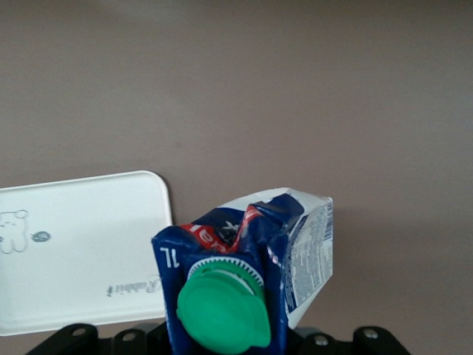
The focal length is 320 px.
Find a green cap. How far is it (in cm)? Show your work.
Position in the image: (222, 312)
Edge pixels: (211, 261), (230, 354)
Size in pixels = sqrt((230 - 211)^2 + (354 - 261)^2) = 95 px
True size: about 3.3 cm
Distance from the camera = focal length * true size / size in pixels = 320 * 3.3 / 95 = 11.1 cm
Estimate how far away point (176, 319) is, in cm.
11.8
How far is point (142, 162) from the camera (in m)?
0.474
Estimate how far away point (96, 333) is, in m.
0.112
